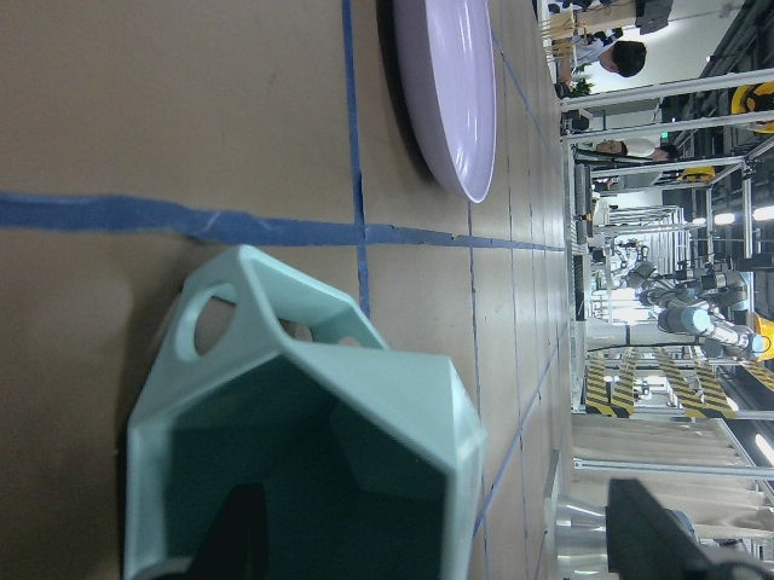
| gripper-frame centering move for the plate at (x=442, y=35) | right: 2.3 centimetres, up: 21.7 centimetres |
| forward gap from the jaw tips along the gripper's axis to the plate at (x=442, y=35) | 28.0 centimetres |
